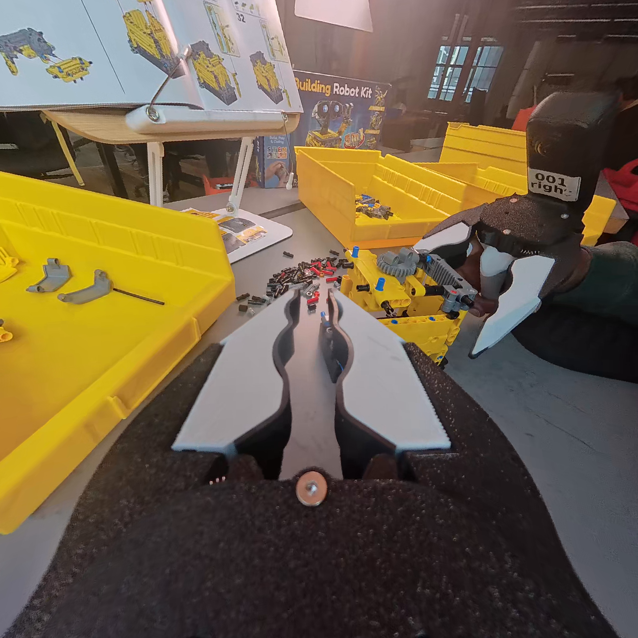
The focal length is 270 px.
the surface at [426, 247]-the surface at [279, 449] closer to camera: surface at [279, 449]
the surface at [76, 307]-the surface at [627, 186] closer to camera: surface at [76, 307]
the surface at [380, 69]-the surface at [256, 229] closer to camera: surface at [256, 229]
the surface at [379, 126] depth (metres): 0.68
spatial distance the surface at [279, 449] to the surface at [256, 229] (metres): 0.43
